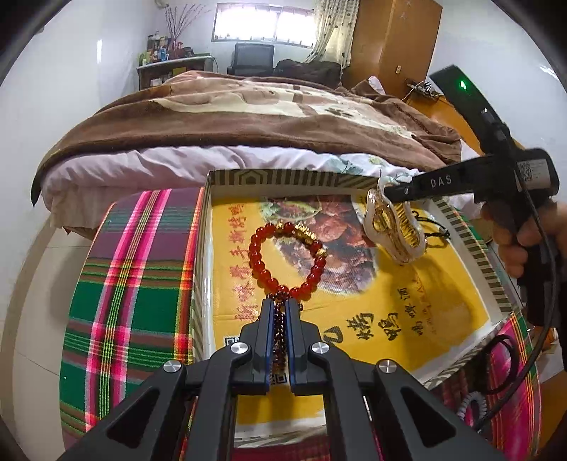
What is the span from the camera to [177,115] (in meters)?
0.487

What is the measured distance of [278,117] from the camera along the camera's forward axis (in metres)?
0.584

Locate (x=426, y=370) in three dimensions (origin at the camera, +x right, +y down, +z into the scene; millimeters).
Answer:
(122, 102, 130)

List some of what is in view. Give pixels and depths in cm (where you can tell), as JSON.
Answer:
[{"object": "shallow box", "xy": [248, 176], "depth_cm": 22.2}, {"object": "brown blanket", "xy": [248, 117], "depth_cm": 55.0}, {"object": "dark red bead bracelet", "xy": [278, 333]}, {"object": "black hair tie", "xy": [499, 360]}, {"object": "pale coil hair tie", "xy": [470, 407]}, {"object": "plaid cloth", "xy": [134, 284], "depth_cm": 15.1}]

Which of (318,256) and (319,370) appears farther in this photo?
(318,256)

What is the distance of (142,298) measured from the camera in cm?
14.4

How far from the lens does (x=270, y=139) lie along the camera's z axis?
17.60 inches

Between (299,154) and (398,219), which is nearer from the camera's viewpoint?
(398,219)

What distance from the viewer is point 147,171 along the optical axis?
354mm

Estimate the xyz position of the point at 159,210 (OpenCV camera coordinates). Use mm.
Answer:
(-132, -41, 209)

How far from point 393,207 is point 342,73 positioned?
2.591 m

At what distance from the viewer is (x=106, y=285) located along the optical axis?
0.143m

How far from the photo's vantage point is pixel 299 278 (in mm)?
175

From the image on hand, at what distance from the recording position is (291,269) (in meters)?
0.179

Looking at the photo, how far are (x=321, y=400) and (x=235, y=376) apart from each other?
0.081m

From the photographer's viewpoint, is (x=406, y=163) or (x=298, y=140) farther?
(x=406, y=163)

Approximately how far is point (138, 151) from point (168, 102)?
0.894ft

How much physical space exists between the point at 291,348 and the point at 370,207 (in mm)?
169
